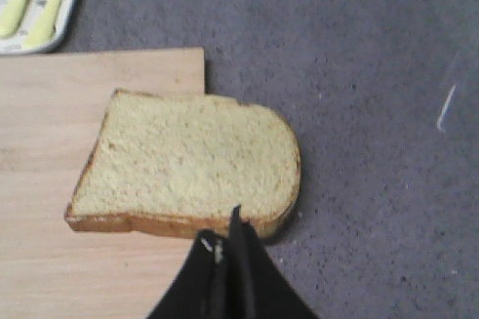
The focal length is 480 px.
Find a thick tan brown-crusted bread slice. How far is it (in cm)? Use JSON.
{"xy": [176, 160], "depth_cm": 31.9}
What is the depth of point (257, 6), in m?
0.488
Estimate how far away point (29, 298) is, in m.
0.279
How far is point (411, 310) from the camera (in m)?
0.282
